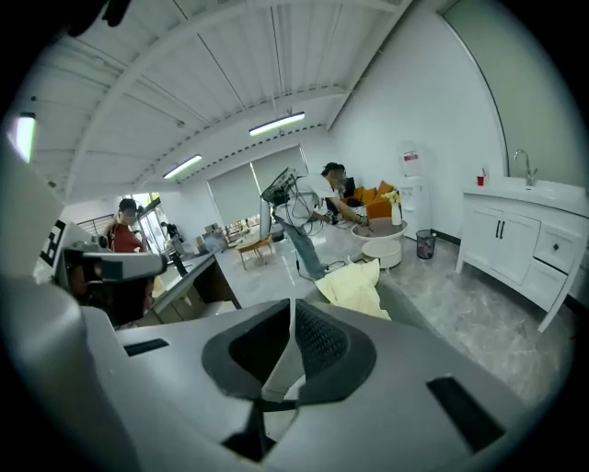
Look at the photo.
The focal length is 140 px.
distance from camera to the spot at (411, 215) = 1.52 meters
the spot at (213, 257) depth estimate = 1.20 meters
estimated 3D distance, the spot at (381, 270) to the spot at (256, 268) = 1.97 meters
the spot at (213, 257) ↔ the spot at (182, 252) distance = 4.92 meters
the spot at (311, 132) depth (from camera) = 3.84 meters
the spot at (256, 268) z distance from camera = 2.42 meters
